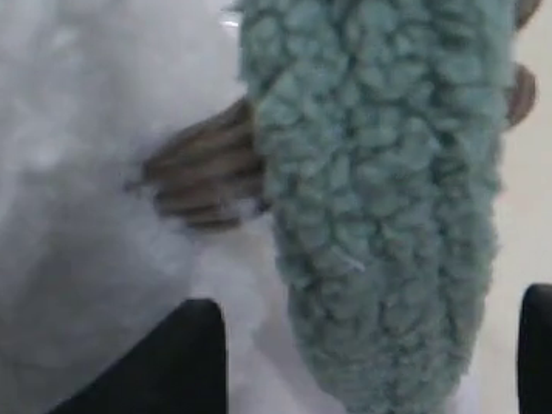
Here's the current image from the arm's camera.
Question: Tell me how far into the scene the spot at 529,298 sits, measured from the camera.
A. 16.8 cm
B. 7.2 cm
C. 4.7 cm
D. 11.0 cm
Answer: D

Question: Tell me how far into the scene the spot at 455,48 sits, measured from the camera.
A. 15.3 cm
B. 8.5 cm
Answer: B

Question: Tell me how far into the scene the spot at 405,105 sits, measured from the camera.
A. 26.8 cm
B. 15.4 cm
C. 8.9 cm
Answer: C

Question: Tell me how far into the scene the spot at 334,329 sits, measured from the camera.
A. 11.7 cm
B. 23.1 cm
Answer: A

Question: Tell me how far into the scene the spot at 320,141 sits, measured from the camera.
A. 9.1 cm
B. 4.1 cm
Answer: A

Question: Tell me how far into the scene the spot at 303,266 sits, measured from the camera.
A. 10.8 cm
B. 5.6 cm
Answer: A

